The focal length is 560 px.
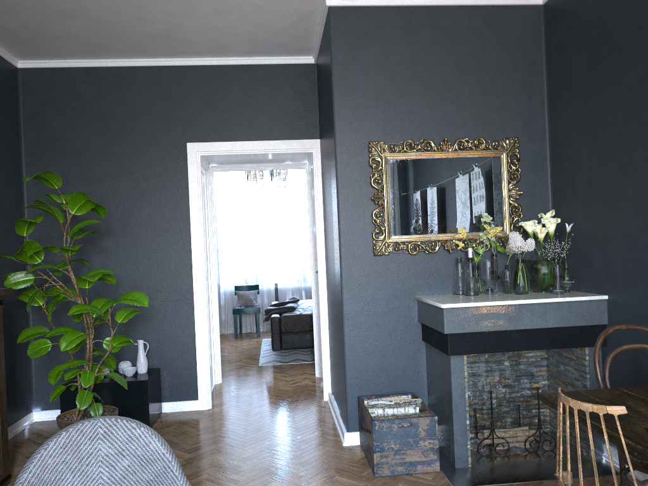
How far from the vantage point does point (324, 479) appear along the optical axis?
126 inches

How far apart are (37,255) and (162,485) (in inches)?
92.9

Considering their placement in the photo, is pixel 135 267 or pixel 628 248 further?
pixel 135 267

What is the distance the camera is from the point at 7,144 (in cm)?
444

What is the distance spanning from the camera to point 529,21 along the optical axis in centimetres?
389

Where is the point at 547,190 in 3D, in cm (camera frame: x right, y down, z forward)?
(156, -43, 390)

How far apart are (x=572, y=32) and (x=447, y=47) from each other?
2.56 feet

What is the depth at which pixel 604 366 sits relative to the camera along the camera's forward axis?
241cm

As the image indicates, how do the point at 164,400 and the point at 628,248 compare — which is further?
the point at 164,400

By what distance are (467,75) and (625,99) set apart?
1.10 m

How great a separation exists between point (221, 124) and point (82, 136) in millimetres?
1166

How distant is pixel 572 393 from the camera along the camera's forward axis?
212 cm

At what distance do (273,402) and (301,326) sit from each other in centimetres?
186

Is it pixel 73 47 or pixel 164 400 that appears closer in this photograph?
pixel 73 47

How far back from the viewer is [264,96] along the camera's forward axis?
192 inches

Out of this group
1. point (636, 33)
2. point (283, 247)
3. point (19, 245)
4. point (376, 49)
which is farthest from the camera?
point (283, 247)

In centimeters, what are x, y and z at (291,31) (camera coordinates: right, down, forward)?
(-25, -169, 430)

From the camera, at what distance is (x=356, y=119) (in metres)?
3.79

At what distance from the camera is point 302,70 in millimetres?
4892

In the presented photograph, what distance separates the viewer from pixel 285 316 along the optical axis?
6728 mm

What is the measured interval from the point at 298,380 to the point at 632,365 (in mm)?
3336

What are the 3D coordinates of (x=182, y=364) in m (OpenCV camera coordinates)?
(-1.21, 0.96, 4.80)

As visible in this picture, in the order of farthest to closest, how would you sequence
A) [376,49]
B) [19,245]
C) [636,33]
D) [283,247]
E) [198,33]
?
1. [283,247]
2. [19,245]
3. [198,33]
4. [376,49]
5. [636,33]
